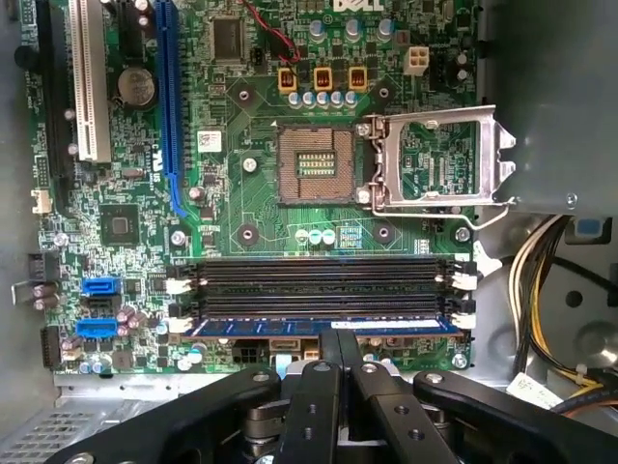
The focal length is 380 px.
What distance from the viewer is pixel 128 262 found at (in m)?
0.215

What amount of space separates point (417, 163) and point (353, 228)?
49 millimetres

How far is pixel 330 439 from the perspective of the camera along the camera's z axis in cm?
7.8

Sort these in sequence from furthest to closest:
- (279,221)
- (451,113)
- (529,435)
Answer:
1. (279,221)
2. (451,113)
3. (529,435)

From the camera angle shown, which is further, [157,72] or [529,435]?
[157,72]

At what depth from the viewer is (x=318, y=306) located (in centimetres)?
21.0

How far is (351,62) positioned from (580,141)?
0.116m

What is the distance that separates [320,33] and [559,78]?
112mm

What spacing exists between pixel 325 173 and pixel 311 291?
65mm

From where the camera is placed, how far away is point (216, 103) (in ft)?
0.674

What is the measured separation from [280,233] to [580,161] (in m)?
0.139

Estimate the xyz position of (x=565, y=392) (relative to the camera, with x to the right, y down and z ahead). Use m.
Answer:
(0.140, 0.086, 0.207)

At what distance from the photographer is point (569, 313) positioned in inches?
8.82

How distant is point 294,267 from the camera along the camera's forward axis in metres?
0.208

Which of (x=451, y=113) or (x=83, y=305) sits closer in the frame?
(x=451, y=113)

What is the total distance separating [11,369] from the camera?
0.647 feet

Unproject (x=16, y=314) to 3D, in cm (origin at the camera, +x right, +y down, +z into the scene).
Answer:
(-15.6, 4.2, 20.1)

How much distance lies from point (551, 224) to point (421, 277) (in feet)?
0.237

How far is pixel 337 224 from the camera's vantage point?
0.211m

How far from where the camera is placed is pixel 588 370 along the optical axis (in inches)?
7.90

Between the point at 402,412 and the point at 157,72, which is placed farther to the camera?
the point at 157,72

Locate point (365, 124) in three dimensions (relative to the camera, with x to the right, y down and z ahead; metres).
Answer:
(0.030, -0.060, 0.204)

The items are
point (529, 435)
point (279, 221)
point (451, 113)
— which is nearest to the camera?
point (529, 435)
